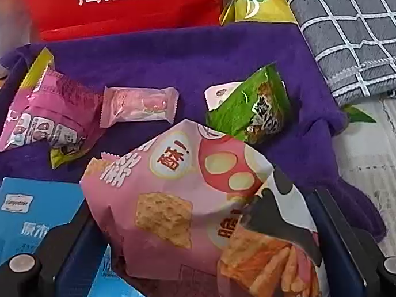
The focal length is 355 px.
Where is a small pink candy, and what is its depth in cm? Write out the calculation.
Pixel: (140, 105)
Opposite edges: (102, 107), (177, 108)
Apparent span = √((177 - 102)² + (108 - 107)²) = 75 px
Physical span ≈ 7.4 cm
Distance from the camera = focal length · physical span / apparent span = 355 · 7.4 / 75 = 35.0 cm
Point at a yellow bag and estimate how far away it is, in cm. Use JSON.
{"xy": [258, 0], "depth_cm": 39.1}
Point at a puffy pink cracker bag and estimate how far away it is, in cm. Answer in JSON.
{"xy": [203, 207], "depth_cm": 8.4}
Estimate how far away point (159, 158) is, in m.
0.09
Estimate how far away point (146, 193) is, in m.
0.09
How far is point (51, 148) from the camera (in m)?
0.29
